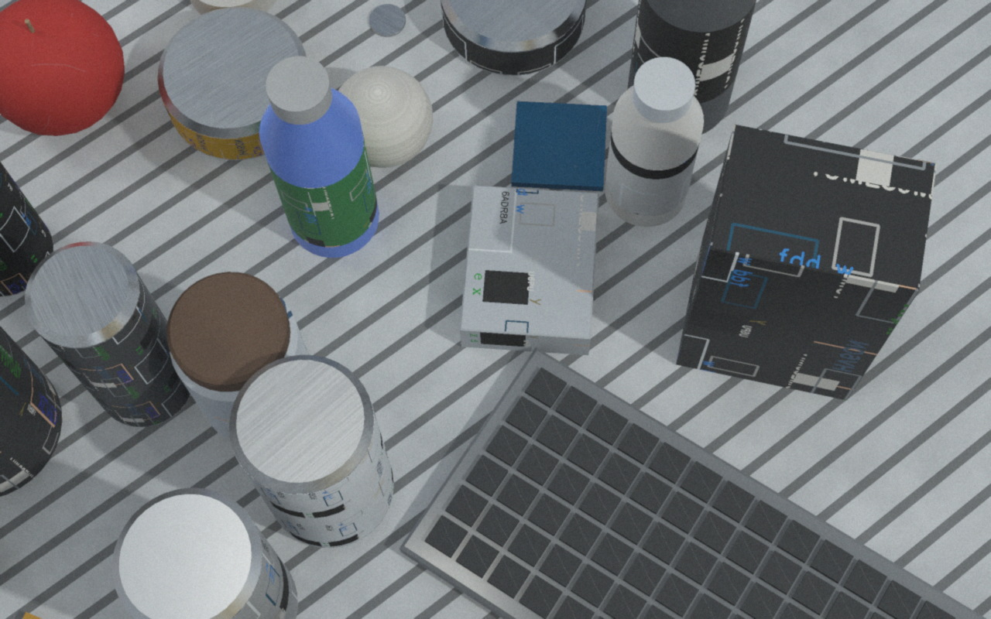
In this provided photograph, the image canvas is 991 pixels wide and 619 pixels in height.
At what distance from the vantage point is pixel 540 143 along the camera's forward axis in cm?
85.9

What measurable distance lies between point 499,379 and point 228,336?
0.166 meters

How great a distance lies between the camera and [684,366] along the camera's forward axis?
2.670 ft

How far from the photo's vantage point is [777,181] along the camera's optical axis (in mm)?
679

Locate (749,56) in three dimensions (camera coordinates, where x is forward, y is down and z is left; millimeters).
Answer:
(884, -149, -149)

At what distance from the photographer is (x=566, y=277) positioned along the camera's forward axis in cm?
80.5

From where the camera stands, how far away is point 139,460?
2.627 ft

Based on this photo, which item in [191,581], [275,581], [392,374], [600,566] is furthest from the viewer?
[392,374]

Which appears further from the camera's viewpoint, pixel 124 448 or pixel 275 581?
pixel 124 448

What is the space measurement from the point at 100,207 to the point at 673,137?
0.330m

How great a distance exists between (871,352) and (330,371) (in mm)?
264

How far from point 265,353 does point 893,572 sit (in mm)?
333

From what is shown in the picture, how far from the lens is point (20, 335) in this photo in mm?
828

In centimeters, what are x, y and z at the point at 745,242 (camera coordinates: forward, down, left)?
(66.8, -3.0, -11.1)

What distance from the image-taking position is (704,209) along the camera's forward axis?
849 mm

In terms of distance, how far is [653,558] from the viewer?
0.763 metres

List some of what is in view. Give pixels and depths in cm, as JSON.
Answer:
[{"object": "jar", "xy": [228, 339], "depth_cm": 71.2}]

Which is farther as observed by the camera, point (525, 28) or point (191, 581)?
point (525, 28)
